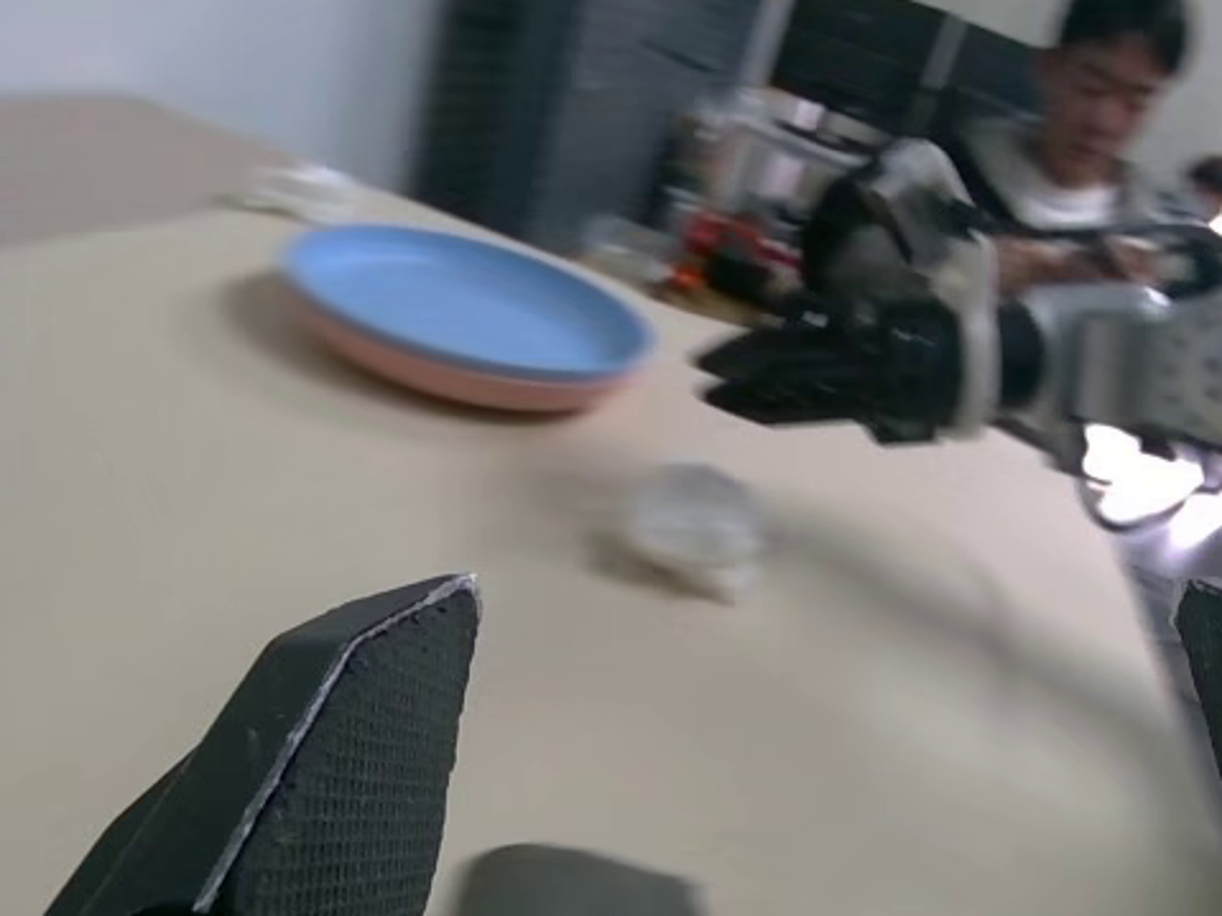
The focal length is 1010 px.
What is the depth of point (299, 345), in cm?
47.3
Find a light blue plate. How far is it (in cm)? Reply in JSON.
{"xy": [465, 302], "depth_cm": 57.9}
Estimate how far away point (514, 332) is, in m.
0.564
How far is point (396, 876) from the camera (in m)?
0.079
